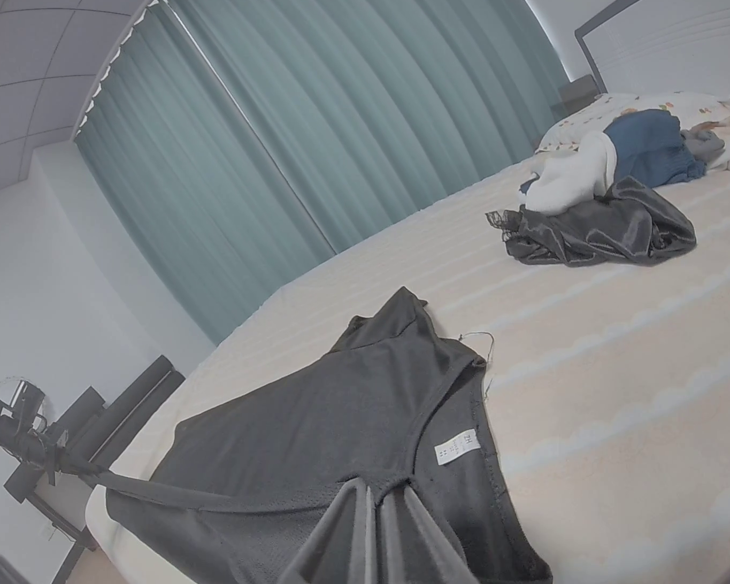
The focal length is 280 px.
camera-to-point (271, 380) distance (m): 0.47
depth of point (155, 348) (m): 2.07
point (285, 117) range from camera (m): 1.52
camera range to point (574, 478) (m): 0.11
camera depth of point (394, 161) (m): 1.52
point (179, 358) / point (394, 161) distance (m): 2.38
